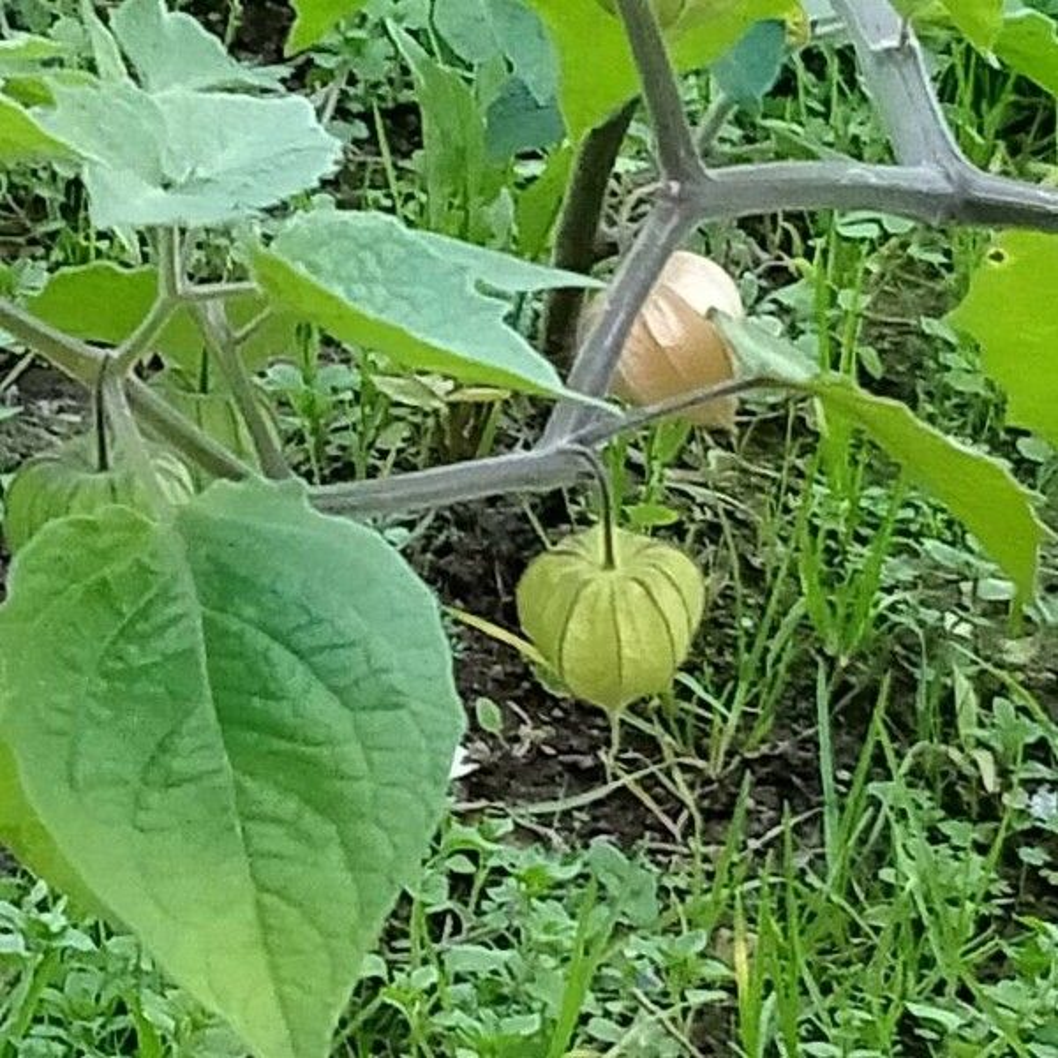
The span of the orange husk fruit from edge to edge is 0.033 m.
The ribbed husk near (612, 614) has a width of 0.034 m.
